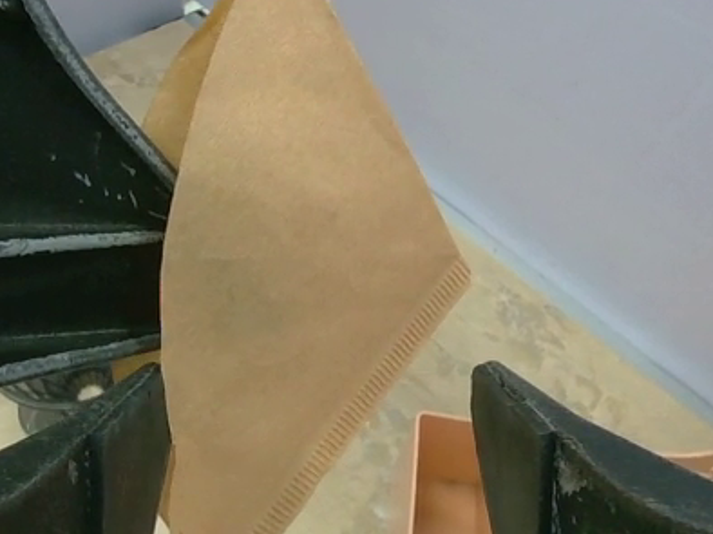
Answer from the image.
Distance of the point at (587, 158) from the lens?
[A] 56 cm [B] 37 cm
A

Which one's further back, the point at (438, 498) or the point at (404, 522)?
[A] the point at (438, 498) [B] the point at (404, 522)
A

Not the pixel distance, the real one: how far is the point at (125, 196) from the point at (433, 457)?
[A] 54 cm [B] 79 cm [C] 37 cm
C

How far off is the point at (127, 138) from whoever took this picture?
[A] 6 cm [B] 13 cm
B

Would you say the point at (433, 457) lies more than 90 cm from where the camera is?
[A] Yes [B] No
B

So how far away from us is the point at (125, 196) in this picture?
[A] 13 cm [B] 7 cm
A

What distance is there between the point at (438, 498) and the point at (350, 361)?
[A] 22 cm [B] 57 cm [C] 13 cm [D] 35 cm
D

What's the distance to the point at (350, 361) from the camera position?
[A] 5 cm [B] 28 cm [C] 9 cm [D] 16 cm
D

